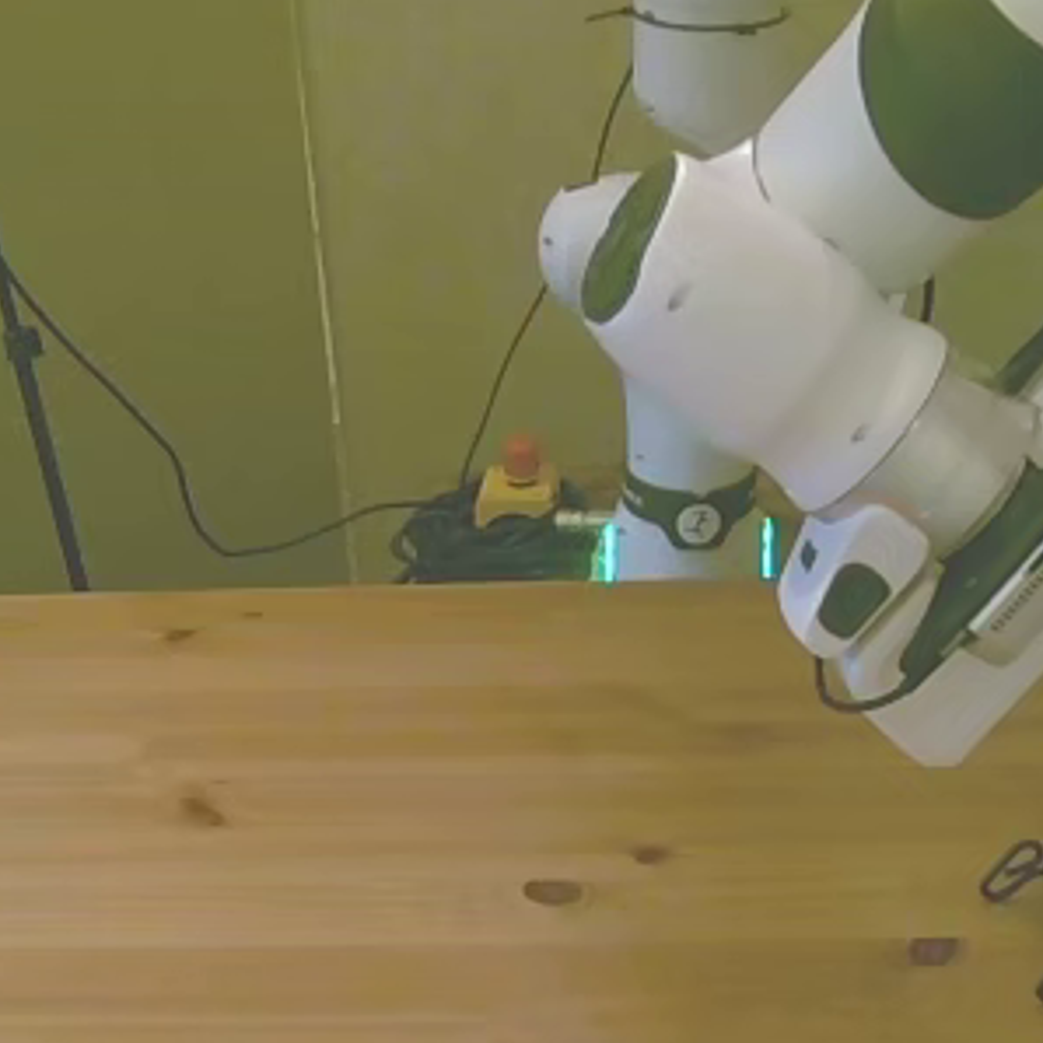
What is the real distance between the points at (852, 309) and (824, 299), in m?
0.013
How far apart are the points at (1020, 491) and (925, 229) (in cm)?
10.8
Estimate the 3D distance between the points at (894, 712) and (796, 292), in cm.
18.3
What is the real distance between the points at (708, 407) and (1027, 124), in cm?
14.6
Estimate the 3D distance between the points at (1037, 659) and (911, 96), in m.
0.230
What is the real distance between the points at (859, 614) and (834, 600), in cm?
1.2
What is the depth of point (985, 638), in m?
0.576
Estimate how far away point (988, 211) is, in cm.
52.6
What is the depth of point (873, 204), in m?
0.529
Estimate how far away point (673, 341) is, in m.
0.516
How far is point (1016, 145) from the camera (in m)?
0.492
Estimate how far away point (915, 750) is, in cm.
59.3
